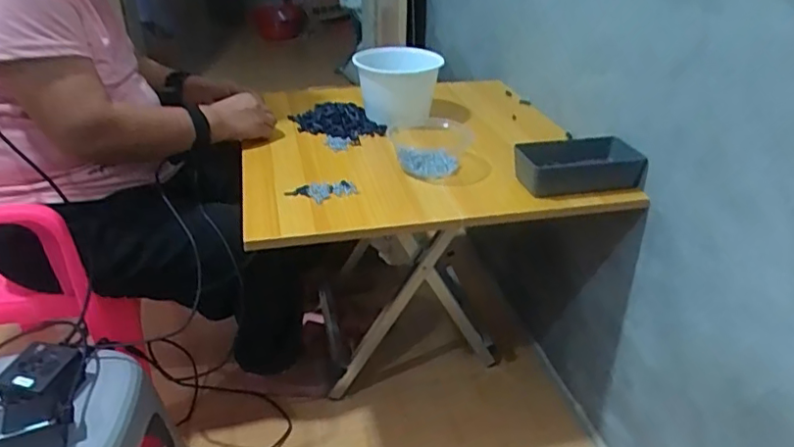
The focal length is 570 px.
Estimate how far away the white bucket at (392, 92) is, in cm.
106.4
